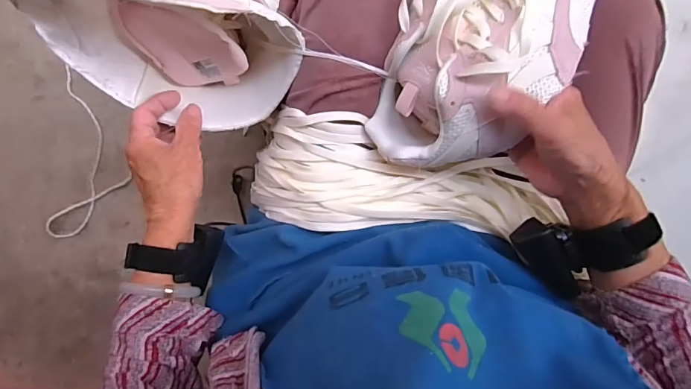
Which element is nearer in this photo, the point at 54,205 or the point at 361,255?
the point at 361,255

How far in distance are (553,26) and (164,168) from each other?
342 mm

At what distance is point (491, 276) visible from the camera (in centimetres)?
30.9

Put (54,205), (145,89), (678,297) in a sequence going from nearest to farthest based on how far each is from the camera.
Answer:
(678,297), (145,89), (54,205)

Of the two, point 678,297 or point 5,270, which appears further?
point 5,270

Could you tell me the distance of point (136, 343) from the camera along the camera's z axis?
33.6 cm

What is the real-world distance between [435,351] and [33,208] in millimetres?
886

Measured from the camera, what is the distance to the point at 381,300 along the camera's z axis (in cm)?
27.9

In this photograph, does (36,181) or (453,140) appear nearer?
(453,140)

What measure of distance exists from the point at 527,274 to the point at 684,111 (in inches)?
27.63

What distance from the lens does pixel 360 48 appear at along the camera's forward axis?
1.221 feet

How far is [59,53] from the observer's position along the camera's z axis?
1.093 feet

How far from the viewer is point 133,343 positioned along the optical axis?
337mm

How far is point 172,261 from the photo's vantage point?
1.198 feet

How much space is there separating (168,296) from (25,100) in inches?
28.77

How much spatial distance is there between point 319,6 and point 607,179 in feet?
0.91

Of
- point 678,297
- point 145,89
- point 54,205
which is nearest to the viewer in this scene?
point 678,297

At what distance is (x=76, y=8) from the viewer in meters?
0.33

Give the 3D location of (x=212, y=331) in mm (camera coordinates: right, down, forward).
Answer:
(-122, 125, 386)

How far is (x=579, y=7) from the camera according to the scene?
34.2 cm

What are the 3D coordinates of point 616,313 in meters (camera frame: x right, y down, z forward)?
(0.212, 0.093, 0.329)

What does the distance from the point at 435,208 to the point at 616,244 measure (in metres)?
0.15

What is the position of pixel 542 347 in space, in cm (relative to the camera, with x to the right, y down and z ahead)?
(12.9, 10.0, 27.6)
